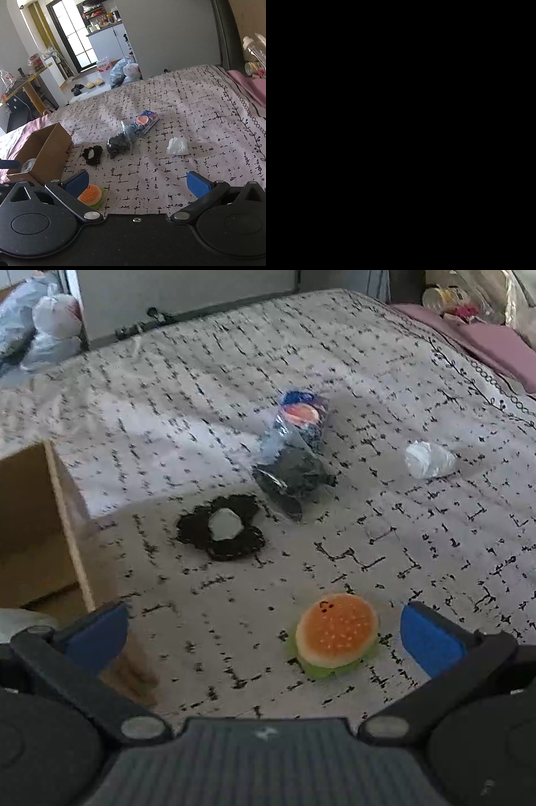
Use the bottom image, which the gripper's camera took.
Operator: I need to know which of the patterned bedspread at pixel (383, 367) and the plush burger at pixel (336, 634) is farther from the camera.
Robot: patterned bedspread
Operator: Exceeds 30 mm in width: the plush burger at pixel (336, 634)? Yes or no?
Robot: yes
